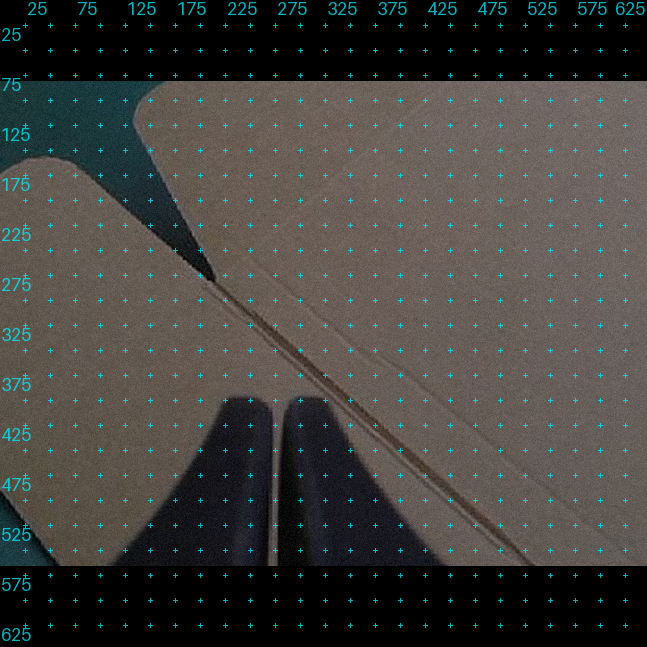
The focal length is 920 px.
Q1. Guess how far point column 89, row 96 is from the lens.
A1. 458 millimeters

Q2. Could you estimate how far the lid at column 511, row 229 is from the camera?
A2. 335 millimeters

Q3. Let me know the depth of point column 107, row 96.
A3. 461 millimeters

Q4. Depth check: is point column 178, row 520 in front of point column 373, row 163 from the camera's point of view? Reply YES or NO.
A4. YES

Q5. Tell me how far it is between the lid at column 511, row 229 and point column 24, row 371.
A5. 180 millimeters

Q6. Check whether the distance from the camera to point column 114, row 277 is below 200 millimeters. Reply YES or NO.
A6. NO

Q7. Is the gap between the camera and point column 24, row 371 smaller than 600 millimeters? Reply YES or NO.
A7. YES

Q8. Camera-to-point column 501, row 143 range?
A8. 358 millimeters

